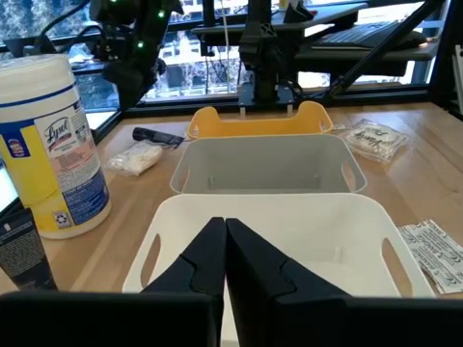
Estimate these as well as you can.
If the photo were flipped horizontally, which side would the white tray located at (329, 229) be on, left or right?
left
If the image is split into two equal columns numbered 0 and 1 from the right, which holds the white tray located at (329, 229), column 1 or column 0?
column 0
